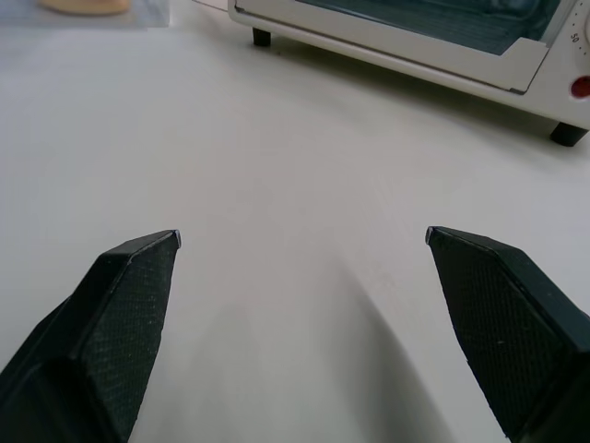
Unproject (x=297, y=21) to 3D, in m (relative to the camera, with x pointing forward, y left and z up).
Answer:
(0.299, -0.006, 0.165)

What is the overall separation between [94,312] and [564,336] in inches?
3.05

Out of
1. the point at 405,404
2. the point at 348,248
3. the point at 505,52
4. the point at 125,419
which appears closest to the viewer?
the point at 125,419

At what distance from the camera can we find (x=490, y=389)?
2.88 inches

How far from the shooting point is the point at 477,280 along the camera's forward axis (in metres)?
0.078

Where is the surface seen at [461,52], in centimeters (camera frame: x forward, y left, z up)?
(24.8, -11.8, 11.6)

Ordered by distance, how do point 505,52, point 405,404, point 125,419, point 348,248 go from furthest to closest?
point 505,52 > point 348,248 > point 405,404 > point 125,419

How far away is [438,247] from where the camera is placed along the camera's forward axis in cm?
10.0

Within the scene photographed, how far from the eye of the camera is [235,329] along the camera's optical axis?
0.116 m

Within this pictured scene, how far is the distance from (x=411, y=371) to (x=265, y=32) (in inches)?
13.25

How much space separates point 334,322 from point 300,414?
3.2 centimetres

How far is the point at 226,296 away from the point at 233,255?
2.1 centimetres

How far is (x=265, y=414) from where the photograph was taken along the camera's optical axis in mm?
98

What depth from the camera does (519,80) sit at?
0.240 m

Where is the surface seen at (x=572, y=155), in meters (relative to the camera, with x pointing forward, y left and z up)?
(0.240, -0.189, 0.044)

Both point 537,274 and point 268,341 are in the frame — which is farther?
point 268,341

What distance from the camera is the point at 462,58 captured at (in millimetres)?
249

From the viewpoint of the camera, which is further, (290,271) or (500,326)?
(290,271)

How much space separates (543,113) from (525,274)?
22.9cm

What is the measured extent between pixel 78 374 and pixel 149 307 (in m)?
0.025

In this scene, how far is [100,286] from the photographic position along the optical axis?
67 millimetres

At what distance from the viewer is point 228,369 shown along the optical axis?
10.5 cm
